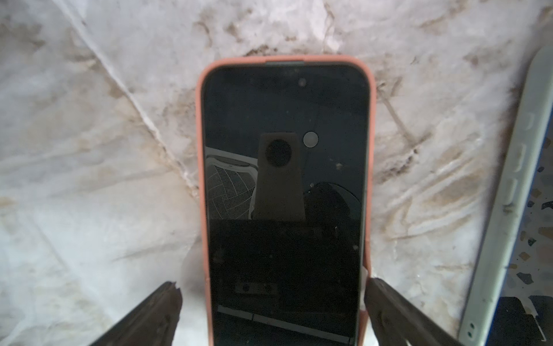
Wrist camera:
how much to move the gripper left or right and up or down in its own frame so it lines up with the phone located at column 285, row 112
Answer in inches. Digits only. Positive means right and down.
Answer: (0.2, -2.9)
